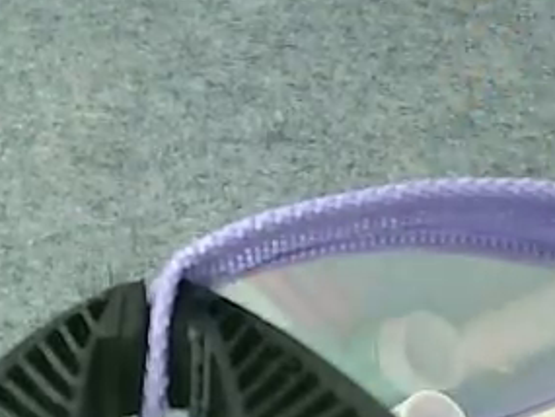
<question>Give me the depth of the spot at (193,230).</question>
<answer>37.0 cm from the camera.</answer>
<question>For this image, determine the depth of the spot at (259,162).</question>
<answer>38.1 cm, roughly.</answer>
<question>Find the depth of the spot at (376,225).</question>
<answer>14.7 cm, roughly.</answer>
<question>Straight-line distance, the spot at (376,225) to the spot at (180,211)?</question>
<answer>~22.6 cm</answer>
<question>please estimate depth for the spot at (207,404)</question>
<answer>I'd say 12.0 cm.</answer>
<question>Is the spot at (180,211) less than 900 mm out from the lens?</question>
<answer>yes</answer>
